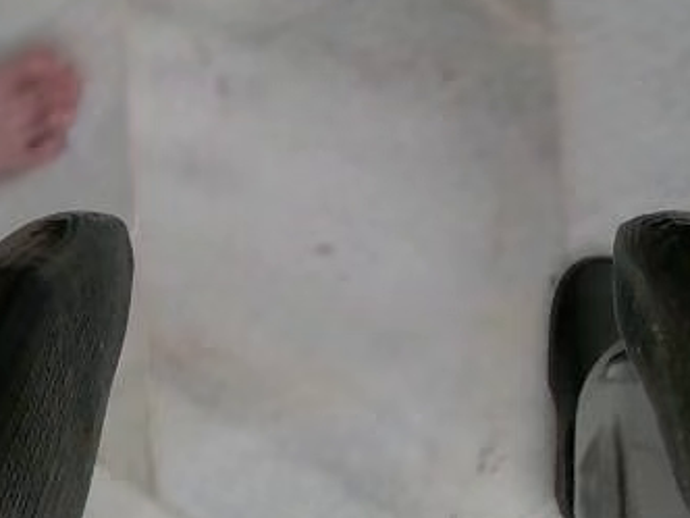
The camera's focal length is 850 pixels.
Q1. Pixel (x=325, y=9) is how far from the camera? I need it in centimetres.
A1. 61.9

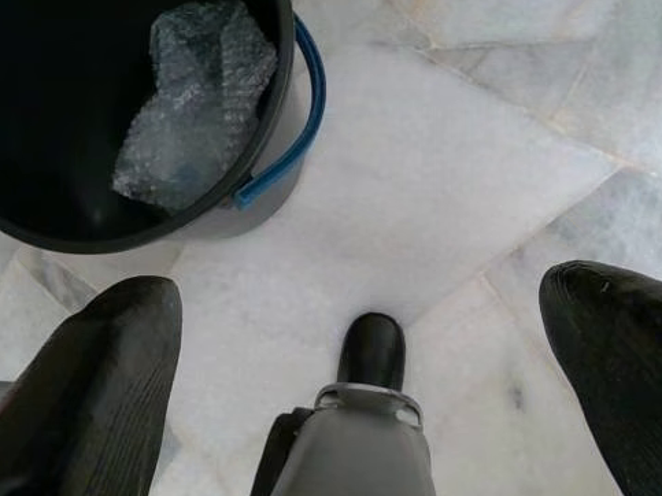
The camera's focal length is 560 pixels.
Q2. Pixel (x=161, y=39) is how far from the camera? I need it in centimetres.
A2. 56.0

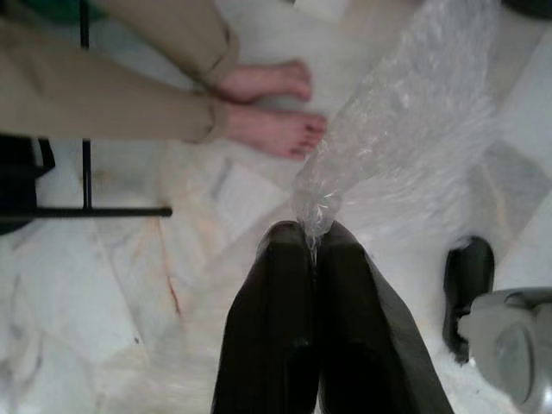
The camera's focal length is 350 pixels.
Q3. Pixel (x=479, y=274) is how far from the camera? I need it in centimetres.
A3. 56.2

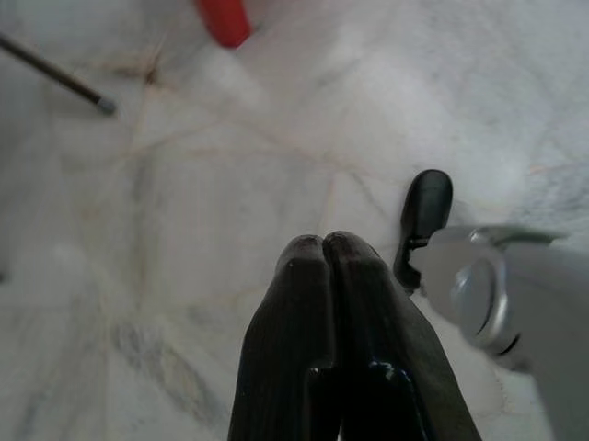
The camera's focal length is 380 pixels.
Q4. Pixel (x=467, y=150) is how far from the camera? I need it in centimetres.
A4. 62.1

